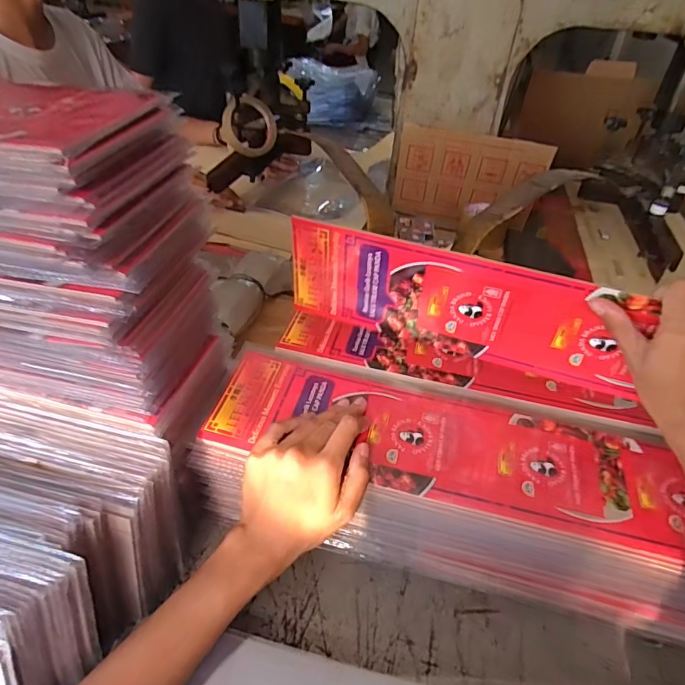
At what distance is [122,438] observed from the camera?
347 mm

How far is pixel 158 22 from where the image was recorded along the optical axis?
165.0 cm

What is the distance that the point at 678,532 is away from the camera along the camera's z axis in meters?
0.35

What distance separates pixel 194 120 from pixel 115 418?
0.90m

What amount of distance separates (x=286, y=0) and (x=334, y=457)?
0.74 m

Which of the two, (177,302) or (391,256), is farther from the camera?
(391,256)

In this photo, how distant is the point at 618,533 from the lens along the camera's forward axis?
1.129ft

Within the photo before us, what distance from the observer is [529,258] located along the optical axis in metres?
0.79

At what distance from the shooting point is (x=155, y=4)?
1607mm

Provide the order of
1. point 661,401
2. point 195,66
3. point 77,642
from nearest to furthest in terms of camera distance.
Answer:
1. point 77,642
2. point 661,401
3. point 195,66

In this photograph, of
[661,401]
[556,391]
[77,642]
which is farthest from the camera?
[556,391]

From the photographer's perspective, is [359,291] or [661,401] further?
[359,291]

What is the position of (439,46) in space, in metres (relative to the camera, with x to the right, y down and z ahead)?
(0.147, -0.450, 0.728)

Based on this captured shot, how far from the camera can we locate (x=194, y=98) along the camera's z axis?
6.613 ft

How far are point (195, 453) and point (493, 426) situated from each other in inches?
9.95

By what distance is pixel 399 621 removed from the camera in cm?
37.4

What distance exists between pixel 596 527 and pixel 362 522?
174 millimetres

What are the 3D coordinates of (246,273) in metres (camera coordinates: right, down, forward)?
(-0.130, -0.092, 0.646)

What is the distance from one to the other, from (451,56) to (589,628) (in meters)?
0.75

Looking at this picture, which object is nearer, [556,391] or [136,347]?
[136,347]

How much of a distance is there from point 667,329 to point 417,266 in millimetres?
185

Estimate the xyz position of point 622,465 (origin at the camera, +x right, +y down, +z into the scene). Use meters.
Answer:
(0.228, 0.100, 0.391)

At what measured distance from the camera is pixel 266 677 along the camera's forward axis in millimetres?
326
